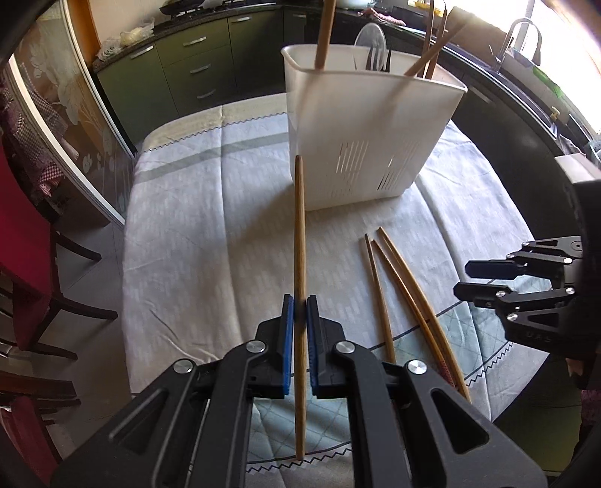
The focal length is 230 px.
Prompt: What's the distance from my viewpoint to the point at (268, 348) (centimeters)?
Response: about 8.0 cm

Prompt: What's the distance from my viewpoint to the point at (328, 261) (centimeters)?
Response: about 22.5 cm

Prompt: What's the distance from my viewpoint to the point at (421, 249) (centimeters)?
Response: about 23.2 cm

